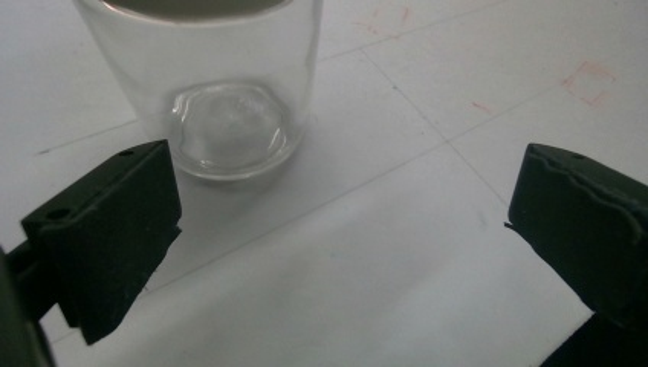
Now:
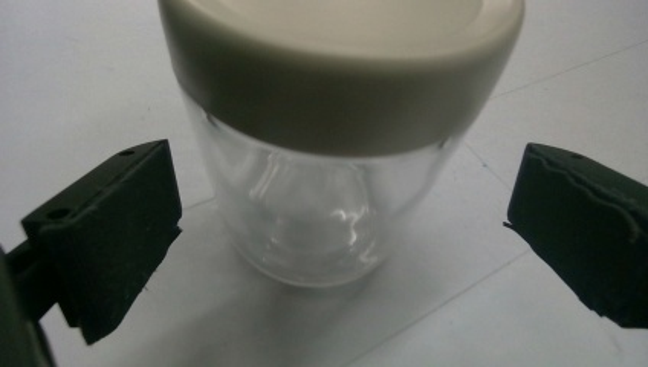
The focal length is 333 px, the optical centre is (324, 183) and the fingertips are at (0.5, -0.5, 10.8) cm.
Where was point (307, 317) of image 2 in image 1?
[231, 203]
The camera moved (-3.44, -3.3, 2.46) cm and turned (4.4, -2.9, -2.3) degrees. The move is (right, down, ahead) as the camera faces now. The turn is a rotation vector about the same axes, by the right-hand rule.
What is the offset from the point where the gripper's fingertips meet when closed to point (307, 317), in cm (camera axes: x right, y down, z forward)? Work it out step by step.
Match in image 1: (231, 203)
Lens distortion: small
With the camera's turn undone = (231, 203) rotated by (-4.4, 2.9, 2.3) degrees = (247, 225)
Disparity in y = 225 - 317 = -92 px
Pixels from centre = 225 - 183 = 42 px
Depth = (focal length × move down - pixels from centre × move ahead) / disparity = (333 × (-3.3) - 42 × 2.46) / (-92) = (-1098.9 - 103.32) / (-92) = -1202.22 / (-92) = 13.1 cm
Right of the camera = (x - centre x) × depth / focal length = (307 - 324) × 13.1 / 333 = -0.7 cm
Down from the camera = (y - centre y) × depth / focal length = (317 - 183) × 13.1 / 333 = 5.3 cm
From the fingertips = (right, down, depth) - fingertips = (-0.7, 5.3, 13.1) - (0.5, -0.5, 10.8) = (-1.2, 5.8, 2.3) cm
Between the fingers? no
